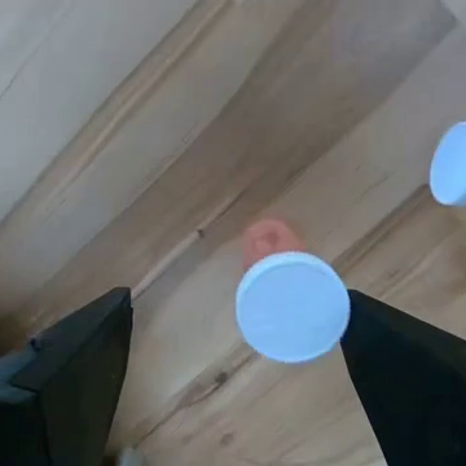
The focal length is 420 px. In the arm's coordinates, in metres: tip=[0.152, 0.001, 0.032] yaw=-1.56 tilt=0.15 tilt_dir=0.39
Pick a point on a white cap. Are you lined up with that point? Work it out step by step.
White cap: pixel (291, 307)
Spot straight below the gripper: (243, 309)
Offset right in the picture ≈ 0.010 m
Offset up in the picture ≈ 0.007 m
Picture right, in the arm's axes = (cos(yaw), sin(yaw)) = (cos(-1.56), sin(-1.56)) = (0.011, -1.000)
Picture up, in the arm's axes = (-sin(yaw), cos(yaw)) = (1.000, 0.011)
Move = offset right · picture right + offset up · picture up = 0.010 · (0.011, -1.000) + 0.007 · (1.000, 0.011) = (0.007, -0.010) m
Goal = tip + move = (0.152, 0.001) + (0.007, -0.010) = (0.159, -0.009) m
Distance to move = √(0.007² + (-0.010)²) = 0.012 m
Lined up (within 0.02 m)? 0.012 < 0.02, so yes
